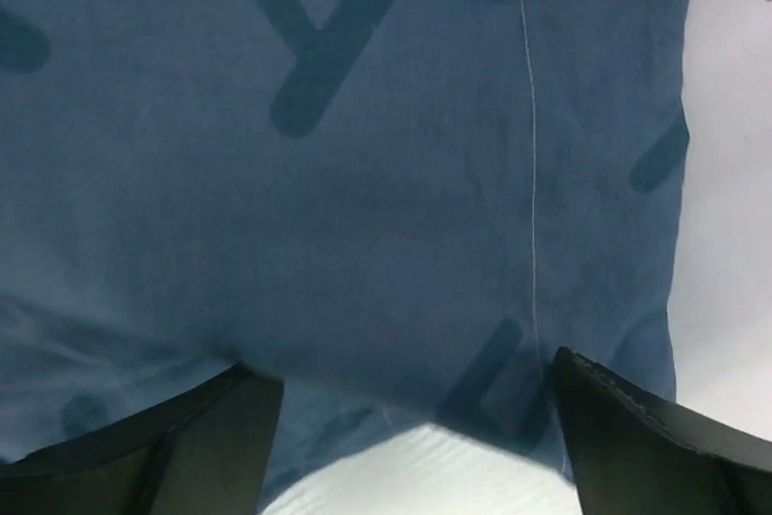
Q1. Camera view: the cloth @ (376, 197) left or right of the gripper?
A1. left

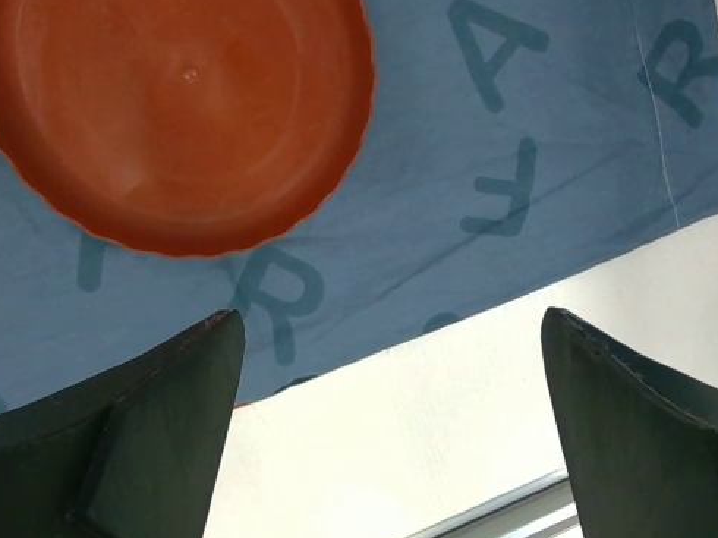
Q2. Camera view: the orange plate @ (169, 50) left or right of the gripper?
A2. left

